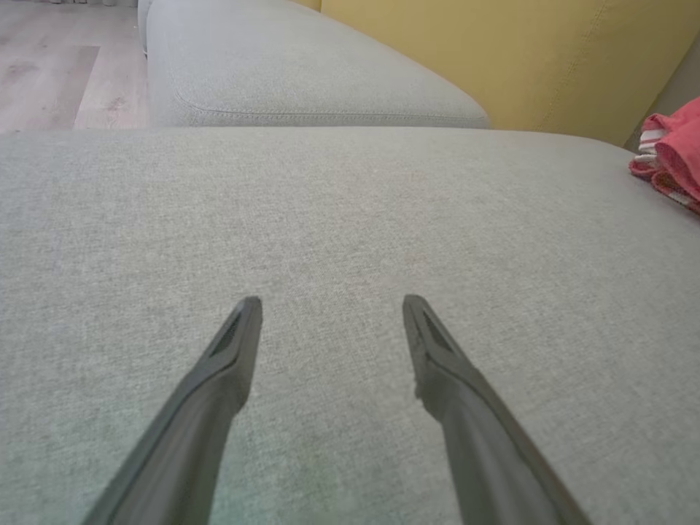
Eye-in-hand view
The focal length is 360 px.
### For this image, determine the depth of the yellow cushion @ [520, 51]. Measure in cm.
65.9 cm.

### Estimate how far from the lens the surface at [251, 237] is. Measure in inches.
7.1 in.

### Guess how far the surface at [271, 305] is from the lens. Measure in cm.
14.9 cm.

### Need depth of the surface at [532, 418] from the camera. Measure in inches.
5.4 in.

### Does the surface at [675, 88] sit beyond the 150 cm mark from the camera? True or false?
False.

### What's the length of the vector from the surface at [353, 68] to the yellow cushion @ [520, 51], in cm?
31.3 cm.

